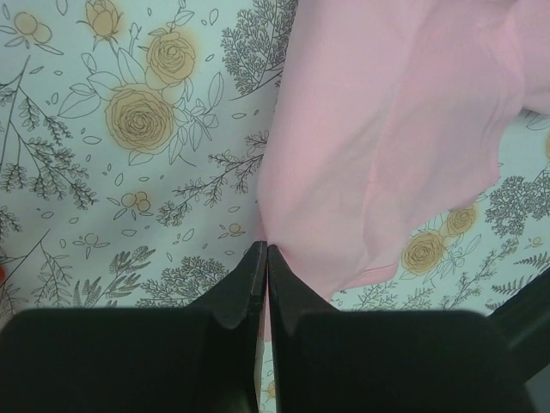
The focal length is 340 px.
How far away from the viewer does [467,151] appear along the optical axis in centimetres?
23.9

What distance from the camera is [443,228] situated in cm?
27.4

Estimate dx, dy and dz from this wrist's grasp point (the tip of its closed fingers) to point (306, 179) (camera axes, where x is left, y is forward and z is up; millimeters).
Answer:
(-22, 29, 34)

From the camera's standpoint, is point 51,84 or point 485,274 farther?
point 485,274

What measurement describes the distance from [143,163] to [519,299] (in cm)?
36.0

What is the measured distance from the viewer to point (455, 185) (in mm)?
250

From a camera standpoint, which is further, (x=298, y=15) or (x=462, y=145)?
(x=462, y=145)

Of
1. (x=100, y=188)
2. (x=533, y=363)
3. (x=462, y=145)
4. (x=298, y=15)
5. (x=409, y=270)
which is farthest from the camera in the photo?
(x=533, y=363)

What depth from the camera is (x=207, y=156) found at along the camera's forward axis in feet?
0.710

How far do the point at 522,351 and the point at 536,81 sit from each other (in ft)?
0.915

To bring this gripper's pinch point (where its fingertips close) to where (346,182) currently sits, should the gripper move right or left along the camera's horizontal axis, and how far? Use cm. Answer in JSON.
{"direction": "right", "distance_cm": 4.7}

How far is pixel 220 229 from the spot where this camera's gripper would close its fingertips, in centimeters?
9.2

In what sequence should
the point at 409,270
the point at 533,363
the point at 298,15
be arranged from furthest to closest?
the point at 533,363, the point at 409,270, the point at 298,15

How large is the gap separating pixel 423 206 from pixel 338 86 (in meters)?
0.123

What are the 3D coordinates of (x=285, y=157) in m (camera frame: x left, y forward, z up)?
(-0.009, 0.172, 0.027)

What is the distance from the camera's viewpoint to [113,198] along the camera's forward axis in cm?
21.4

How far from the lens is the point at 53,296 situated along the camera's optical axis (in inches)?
8.98

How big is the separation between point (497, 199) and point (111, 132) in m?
0.295

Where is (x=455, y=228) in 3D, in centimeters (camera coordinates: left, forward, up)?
(-15.5, 27.7, -1.6)

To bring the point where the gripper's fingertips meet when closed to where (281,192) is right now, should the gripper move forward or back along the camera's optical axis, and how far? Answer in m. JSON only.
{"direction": "forward", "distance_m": 0.023}

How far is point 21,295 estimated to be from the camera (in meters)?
0.223

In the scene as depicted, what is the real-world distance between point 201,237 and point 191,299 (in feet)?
0.167

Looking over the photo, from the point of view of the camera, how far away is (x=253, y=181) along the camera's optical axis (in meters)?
0.229

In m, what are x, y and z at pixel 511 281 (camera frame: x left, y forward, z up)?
(-0.228, 0.312, -0.068)

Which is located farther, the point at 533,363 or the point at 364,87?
the point at 533,363

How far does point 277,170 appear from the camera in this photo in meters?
0.172

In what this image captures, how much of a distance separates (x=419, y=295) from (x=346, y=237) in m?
0.137
